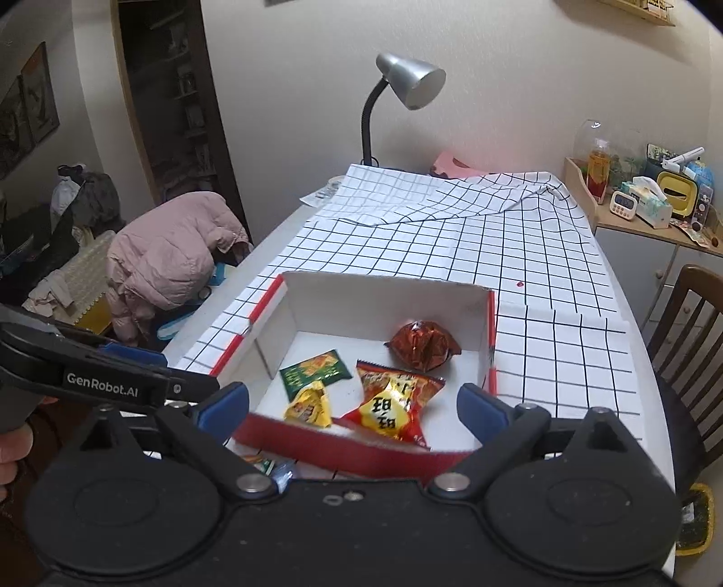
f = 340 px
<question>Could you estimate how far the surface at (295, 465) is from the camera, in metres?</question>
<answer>0.347 m from the camera.</answer>
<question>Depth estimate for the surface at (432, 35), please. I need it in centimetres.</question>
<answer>Somewhere near 76.2 cm.</answer>
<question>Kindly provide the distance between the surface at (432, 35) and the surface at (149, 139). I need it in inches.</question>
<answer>My estimate is 122.0 in.</answer>
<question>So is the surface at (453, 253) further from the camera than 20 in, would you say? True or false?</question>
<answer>true</answer>
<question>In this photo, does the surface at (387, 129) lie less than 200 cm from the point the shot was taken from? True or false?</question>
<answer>true</answer>
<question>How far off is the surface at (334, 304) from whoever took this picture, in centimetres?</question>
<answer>It's about 46.7 cm away.</answer>
